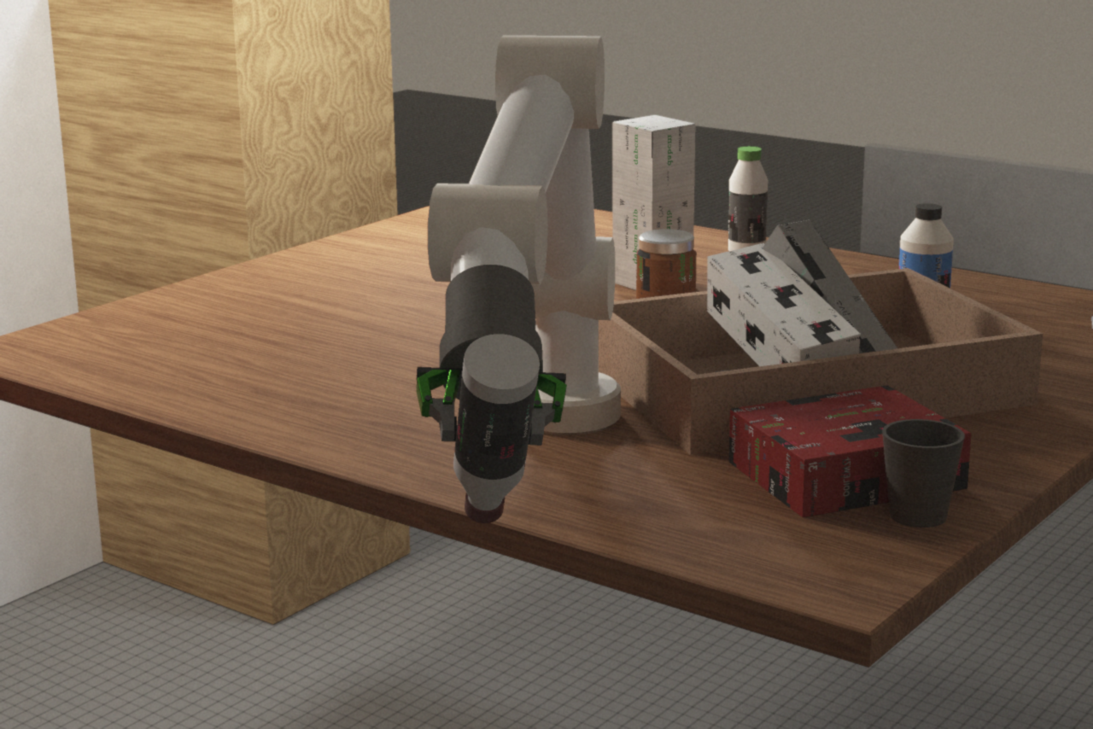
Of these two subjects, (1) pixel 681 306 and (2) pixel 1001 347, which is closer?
(2) pixel 1001 347

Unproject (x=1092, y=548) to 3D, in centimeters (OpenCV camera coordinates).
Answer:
(103.0, 34.7, 339.4)

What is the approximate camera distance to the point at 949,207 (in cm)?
520.7

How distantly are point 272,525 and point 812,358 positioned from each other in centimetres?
156.1

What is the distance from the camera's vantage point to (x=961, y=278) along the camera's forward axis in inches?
88.37

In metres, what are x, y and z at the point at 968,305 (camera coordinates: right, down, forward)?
(0.443, -0.062, 1.888)

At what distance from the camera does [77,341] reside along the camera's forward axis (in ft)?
6.687

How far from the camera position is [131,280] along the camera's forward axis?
10.197 ft

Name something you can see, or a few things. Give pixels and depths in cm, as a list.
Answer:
- box [650,184]: 214.7 cm
- cup [920,469]: 150.0 cm

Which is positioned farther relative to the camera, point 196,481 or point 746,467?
point 196,481

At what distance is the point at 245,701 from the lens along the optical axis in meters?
2.877

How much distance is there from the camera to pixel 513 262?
1.408 meters

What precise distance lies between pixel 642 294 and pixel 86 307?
58.57 inches

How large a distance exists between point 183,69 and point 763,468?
160.7 centimetres

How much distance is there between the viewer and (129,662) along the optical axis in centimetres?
300.4

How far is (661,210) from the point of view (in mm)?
2164

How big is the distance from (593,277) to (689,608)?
0.384 meters
